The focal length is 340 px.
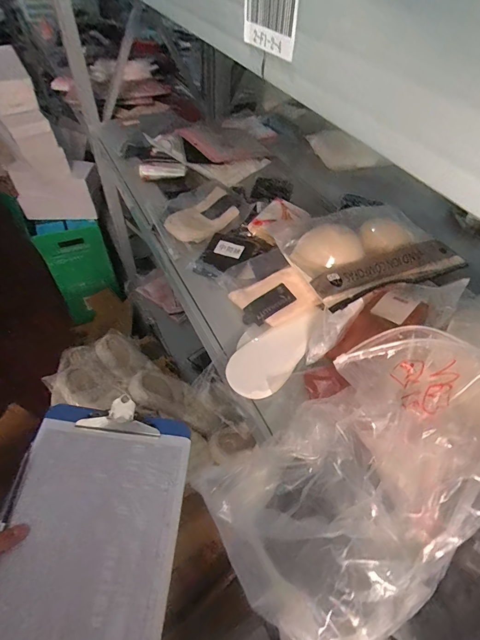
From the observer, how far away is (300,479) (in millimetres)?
372

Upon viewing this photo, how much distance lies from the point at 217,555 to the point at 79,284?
4.049ft

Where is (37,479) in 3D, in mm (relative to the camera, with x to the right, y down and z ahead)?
(-259, 203, 434)

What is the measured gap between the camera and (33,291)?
1535mm

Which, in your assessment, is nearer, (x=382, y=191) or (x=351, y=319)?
(x=351, y=319)

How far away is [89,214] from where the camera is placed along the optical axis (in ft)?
4.67

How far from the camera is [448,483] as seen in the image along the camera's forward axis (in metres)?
0.31

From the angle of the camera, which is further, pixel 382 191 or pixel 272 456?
pixel 382 191

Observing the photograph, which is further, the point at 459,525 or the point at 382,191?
the point at 382,191

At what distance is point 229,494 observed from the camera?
14.39 inches

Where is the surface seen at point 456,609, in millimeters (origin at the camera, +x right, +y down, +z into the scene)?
(196, 262, 307)

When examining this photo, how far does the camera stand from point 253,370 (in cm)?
48.2

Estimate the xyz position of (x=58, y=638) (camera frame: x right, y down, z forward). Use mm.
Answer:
(-191, 335, 358)

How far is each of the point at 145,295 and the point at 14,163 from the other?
0.64 meters

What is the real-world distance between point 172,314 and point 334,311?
0.77m

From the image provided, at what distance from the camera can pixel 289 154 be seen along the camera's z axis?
3.287 feet

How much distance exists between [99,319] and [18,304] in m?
0.35

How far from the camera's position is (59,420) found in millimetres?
480

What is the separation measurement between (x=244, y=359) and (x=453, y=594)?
0.33 metres

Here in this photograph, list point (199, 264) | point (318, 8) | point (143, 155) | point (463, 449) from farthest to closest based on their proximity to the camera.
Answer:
point (143, 155) > point (199, 264) > point (463, 449) > point (318, 8)

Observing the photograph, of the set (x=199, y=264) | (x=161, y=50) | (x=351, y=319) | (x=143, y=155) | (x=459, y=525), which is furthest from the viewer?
(x=161, y=50)

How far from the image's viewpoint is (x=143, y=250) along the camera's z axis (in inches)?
55.15

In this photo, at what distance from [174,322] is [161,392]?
0.40 m
